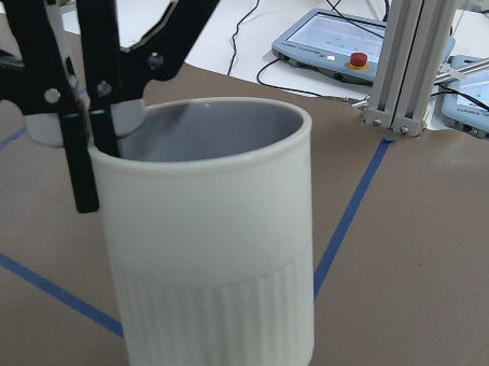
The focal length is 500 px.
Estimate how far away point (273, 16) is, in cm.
114.2
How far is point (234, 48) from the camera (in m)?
1.018
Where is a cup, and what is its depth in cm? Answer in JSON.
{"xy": [205, 196], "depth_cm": 14.8}
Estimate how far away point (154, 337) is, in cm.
17.5
